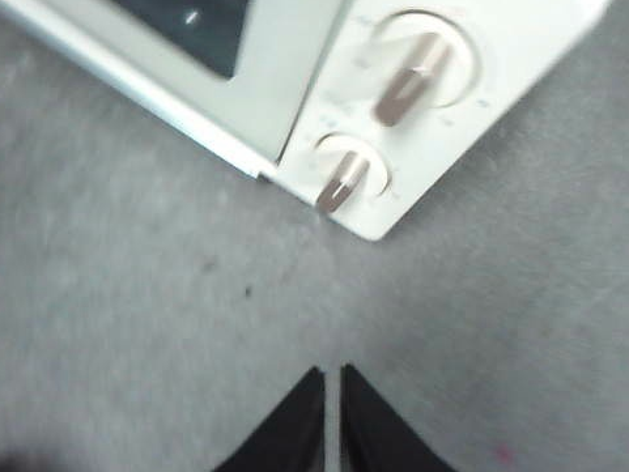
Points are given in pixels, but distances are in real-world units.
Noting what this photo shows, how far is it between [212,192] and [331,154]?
0.095 metres

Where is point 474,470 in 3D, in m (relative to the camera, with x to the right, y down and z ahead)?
(0.083, 0.122, 0.305)

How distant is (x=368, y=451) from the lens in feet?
0.277

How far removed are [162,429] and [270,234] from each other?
114 millimetres

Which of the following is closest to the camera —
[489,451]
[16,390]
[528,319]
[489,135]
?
[16,390]

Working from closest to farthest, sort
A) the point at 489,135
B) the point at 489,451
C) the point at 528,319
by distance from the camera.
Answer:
the point at 489,451
the point at 528,319
the point at 489,135

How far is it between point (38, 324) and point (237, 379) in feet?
0.316

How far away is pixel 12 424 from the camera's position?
262 millimetres

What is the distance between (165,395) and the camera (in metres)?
0.282

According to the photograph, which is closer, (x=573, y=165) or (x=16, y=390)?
(x=16, y=390)

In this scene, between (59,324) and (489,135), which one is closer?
(59,324)

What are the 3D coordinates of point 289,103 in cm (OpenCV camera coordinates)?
(-1.1, -5.7, 25.5)

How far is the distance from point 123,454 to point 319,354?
10.4cm

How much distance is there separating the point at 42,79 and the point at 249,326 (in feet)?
0.573

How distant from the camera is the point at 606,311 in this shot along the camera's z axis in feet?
1.194

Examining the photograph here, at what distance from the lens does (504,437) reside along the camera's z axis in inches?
12.44

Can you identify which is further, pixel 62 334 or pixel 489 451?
pixel 489 451

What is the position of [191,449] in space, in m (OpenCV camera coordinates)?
(-0.057, 0.099, 0.276)

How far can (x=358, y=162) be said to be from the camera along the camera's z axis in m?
0.247

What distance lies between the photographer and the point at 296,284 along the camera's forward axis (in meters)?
0.320

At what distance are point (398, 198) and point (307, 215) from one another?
0.275 feet

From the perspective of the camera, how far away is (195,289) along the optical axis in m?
0.305

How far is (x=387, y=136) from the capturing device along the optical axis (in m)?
0.234
